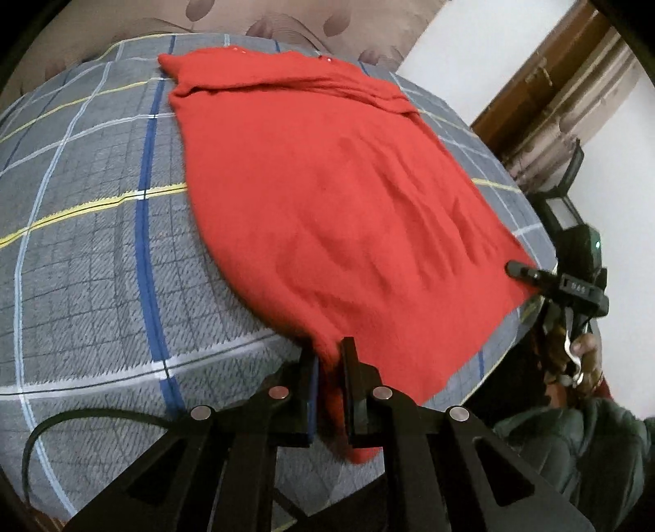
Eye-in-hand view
Operator: What depth does the camera see the spot at (415,278) at?
Robot: About 17.2 centimetres.
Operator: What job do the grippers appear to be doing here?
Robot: They appear to be handling a garment, probably to fold or straighten it.
Operator: I need to know: is the spot at (285,102) nearer the camera than the red knitted sweater seen at (327,213) is?
Robot: No.
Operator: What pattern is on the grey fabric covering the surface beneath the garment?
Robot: Plaid
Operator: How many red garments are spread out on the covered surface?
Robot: Just one
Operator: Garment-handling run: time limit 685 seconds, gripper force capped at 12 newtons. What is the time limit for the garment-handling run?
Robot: The time limit is 685 seconds.
